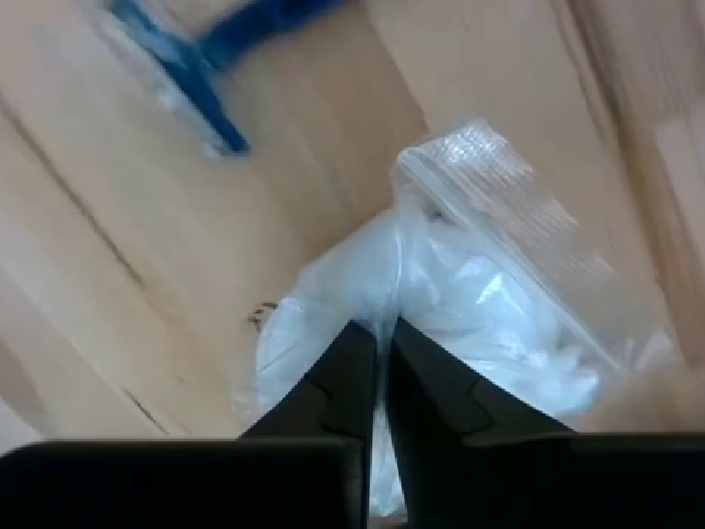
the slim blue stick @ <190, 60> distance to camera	4.3 in.
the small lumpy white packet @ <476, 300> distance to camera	4.4 in.
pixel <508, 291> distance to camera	4.5 in.
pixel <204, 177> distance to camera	4.8 in.
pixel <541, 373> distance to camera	4.7 in.
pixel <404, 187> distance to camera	4.5 in.
